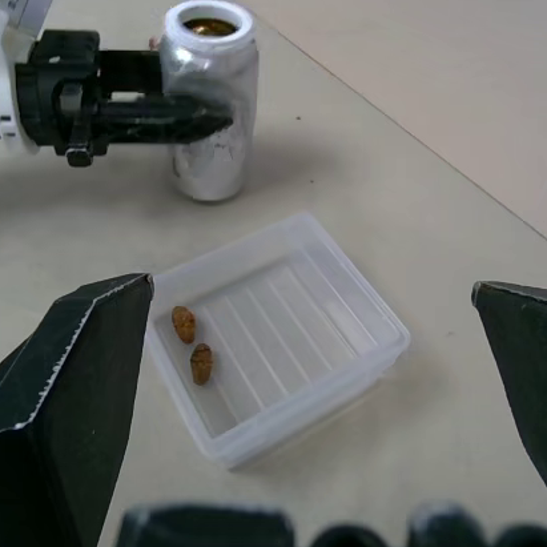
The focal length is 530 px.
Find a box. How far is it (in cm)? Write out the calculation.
Location: (292, 334)
Opposite edges: (166, 387), (365, 280)
Size in pixels = √((365 - 166)² + (387 - 280)²) = 226 px
Real size ≈ 11.7 cm
Distance from the camera = focal length × real size / size in pixels = 530 × 11.7 / 226 = 27.4 cm
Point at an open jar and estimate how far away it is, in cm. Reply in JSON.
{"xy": [212, 169], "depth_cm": 31.2}
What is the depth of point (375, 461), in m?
0.230
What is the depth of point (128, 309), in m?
0.090
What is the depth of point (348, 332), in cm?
27.0
